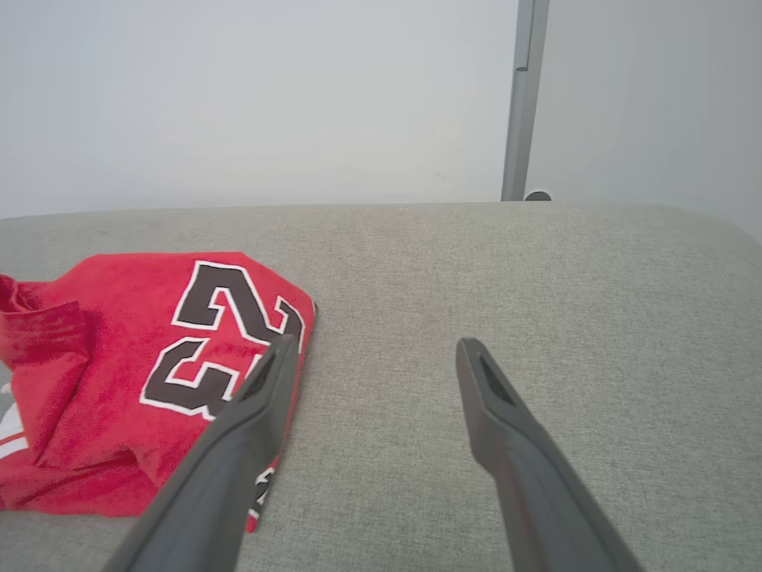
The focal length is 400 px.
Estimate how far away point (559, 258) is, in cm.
33.9
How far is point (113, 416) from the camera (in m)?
0.209
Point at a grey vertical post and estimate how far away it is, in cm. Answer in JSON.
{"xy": [533, 7], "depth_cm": 50.8}
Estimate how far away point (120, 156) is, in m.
0.683
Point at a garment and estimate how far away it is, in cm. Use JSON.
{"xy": [132, 341], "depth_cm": 23.3}
